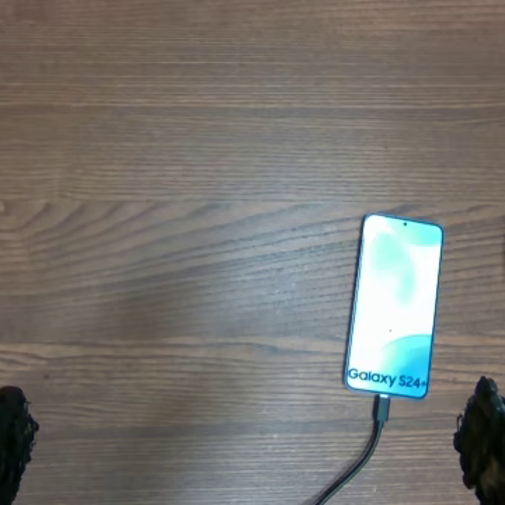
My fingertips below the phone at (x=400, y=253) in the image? Yes.
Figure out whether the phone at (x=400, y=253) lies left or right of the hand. Right!
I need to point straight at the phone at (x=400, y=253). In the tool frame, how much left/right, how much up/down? You'd move 5.2 inches right and 4.3 inches down.
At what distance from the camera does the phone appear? Depth: 16.2 inches.
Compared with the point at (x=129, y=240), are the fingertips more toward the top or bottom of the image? The fingertips are nearer the bottom of the image than the point at (x=129, y=240).
